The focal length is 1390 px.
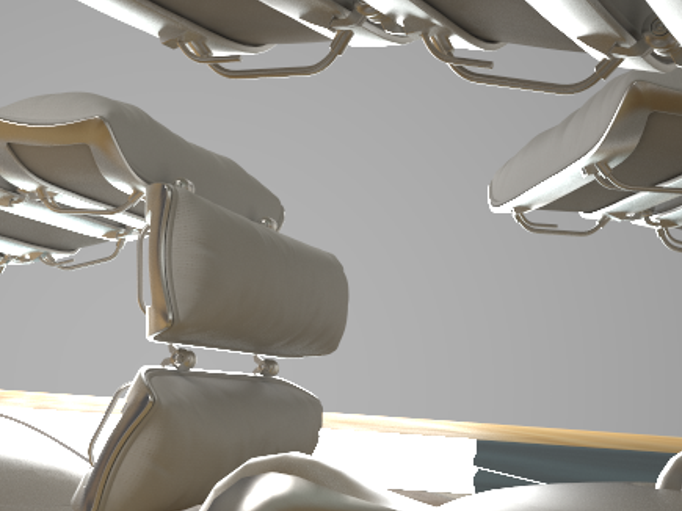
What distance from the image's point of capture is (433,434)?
184 inches

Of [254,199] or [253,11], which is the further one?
[254,199]

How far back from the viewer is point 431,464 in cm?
273

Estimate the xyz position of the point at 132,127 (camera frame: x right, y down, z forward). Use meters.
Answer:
(-0.19, -0.11, 1.23)

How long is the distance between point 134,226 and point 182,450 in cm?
45

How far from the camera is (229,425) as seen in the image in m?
1.28

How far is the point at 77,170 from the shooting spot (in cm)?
123

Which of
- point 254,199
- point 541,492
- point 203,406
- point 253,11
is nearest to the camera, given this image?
point 253,11

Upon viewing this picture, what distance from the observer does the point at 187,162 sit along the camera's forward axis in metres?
1.37

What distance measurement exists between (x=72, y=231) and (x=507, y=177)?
491 millimetres

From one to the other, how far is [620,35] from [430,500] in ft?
3.95

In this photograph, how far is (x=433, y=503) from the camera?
178 cm

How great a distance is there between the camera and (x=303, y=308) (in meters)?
1.42

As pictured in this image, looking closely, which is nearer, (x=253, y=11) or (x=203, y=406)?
(x=253, y=11)

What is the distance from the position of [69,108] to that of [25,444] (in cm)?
43

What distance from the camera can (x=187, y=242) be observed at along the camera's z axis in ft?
3.78

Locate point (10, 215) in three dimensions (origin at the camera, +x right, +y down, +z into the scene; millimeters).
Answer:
(-345, -42, 1427)

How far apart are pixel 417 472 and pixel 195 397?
49.4 inches

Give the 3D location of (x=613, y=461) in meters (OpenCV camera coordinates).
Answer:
(0.68, 0.52, 3.57)

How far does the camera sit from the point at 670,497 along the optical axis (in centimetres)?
130

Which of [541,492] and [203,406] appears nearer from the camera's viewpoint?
[203,406]

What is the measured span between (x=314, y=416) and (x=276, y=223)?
0.24m

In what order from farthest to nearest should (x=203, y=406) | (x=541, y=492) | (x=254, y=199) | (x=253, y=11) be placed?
(x=254, y=199) → (x=541, y=492) → (x=203, y=406) → (x=253, y=11)
